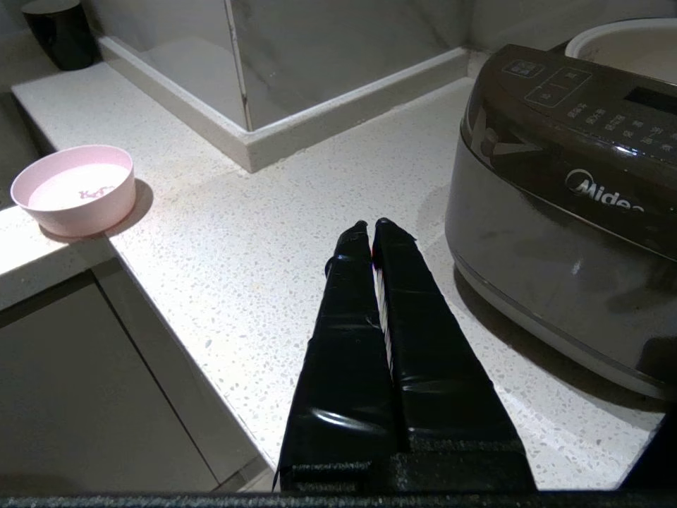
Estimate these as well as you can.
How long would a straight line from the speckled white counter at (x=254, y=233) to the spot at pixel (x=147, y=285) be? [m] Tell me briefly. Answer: Roughly 0.112 m.
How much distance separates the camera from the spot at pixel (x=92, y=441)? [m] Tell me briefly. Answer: 0.635 m, roughly.
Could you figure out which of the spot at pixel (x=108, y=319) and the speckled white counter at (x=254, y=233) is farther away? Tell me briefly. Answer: The spot at pixel (x=108, y=319) is farther.
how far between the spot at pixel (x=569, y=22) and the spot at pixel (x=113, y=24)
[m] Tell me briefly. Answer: Just about 0.657 m.
